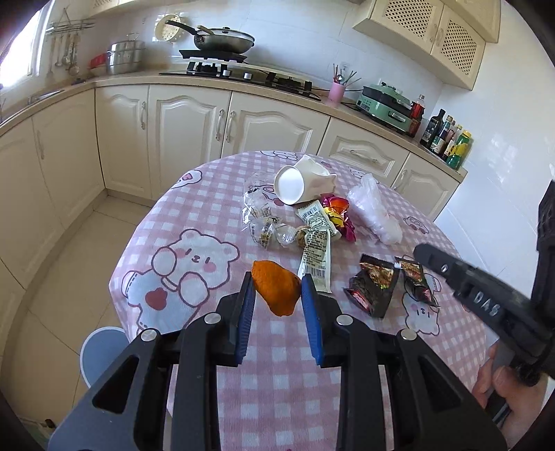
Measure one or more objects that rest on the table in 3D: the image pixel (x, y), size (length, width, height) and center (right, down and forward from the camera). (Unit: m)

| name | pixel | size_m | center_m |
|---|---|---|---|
| black snack wrapper | [371, 289] | [0.067, 0.053, 0.018] | [0.106, 0.067, 0.216] |
| clear plastic wrapper | [262, 230] | [0.028, 0.023, 0.025] | [-0.018, 0.007, 0.229] |
| clear plastic wrapper | [287, 235] | [0.041, 0.024, 0.025] | [0.017, 0.015, 0.234] |

